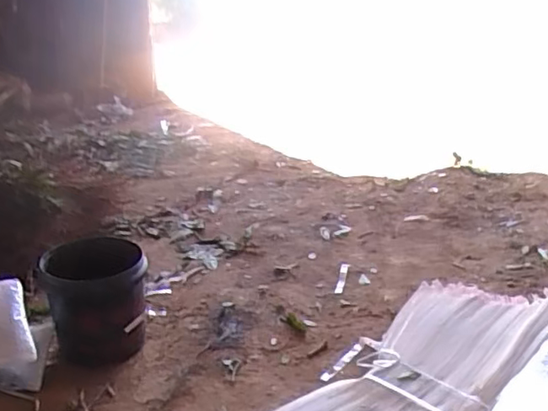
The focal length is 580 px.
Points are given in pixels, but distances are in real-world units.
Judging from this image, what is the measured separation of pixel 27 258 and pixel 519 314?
1300 mm

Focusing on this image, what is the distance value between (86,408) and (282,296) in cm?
61.8

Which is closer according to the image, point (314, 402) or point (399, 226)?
point (314, 402)

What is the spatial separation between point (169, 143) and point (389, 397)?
2040 mm

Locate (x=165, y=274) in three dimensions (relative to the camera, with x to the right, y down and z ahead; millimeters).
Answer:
(-337, 216, 1790)

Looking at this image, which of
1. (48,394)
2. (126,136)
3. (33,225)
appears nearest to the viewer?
(48,394)

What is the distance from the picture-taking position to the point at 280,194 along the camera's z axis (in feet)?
7.66

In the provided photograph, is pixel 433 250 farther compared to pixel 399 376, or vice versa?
pixel 433 250

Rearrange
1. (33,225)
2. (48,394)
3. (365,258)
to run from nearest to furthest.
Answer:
1. (48,394)
2. (33,225)
3. (365,258)

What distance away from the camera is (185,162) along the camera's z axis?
267.2 cm

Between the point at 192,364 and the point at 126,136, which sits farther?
the point at 126,136

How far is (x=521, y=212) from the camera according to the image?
2.21m

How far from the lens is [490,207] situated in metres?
2.24

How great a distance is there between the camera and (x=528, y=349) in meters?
1.06

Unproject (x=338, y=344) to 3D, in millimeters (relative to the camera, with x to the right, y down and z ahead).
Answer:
(166, 360, 1486)

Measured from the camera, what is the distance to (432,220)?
2111 millimetres

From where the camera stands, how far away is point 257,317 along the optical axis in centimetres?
155.4

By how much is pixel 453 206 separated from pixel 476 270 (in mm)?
402

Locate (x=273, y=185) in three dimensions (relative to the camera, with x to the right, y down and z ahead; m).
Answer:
(-0.002, -0.084, 2.434)

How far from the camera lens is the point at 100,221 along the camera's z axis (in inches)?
81.70

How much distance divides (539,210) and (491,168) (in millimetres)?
509

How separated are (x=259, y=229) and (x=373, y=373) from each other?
3.453 ft

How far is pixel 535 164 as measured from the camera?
8.628 feet
